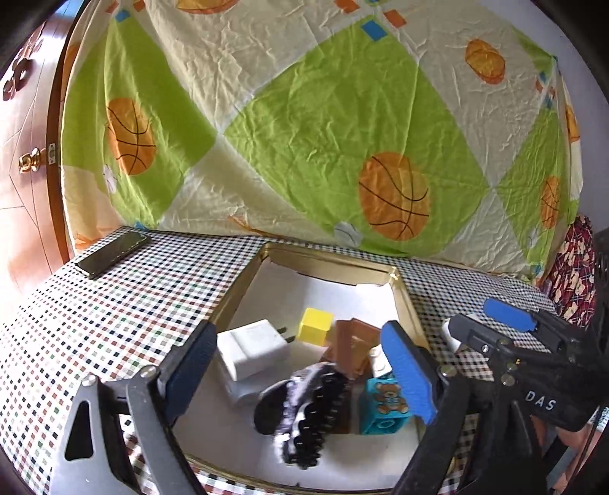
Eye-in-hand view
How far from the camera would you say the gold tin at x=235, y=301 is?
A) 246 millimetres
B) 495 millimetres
A
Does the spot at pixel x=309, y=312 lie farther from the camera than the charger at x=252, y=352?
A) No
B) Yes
B
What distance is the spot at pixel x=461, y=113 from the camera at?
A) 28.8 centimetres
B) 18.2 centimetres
A
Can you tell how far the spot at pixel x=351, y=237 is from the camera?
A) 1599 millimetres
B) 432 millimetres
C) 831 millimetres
B
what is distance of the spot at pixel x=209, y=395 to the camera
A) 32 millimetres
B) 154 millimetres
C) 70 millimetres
B
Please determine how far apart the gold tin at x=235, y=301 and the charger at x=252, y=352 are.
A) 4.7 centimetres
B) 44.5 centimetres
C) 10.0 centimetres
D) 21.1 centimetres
C
